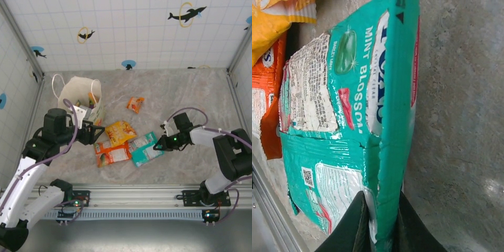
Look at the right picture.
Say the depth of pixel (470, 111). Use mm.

80 mm

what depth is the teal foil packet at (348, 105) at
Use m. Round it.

0.08 m

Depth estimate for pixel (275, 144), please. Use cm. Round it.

17 cm

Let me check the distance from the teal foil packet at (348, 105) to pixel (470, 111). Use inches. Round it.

2 in

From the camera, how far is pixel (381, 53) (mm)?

65 mm

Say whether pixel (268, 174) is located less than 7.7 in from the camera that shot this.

no

